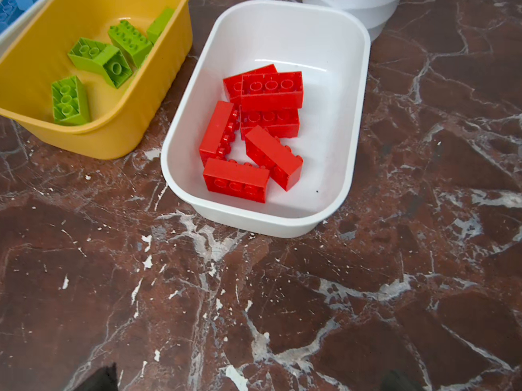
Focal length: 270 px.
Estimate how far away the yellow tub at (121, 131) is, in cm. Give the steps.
Physical size ≈ 17.0 cm
Opposite edges: (34, 17), (167, 92)
Apparent size = sqrt((167 - 34)^2 + (92 - 17)^2) = 153 px
Distance from the camera = focal length * physical size / apparent size = 270 * 17.0 / 153 = 30.0 cm
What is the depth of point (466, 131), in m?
0.303
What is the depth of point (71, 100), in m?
0.322
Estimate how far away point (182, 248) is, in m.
0.274
